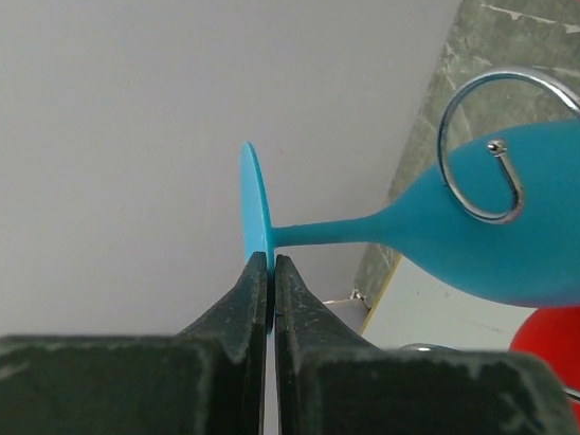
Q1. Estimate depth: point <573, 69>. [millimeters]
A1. 425 mm

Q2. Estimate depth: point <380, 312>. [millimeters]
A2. 596 mm

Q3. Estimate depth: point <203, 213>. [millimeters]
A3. 582 mm

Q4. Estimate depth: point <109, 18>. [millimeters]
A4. 406 mm

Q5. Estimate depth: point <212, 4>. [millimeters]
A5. 434 mm

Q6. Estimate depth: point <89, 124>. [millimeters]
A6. 457 mm

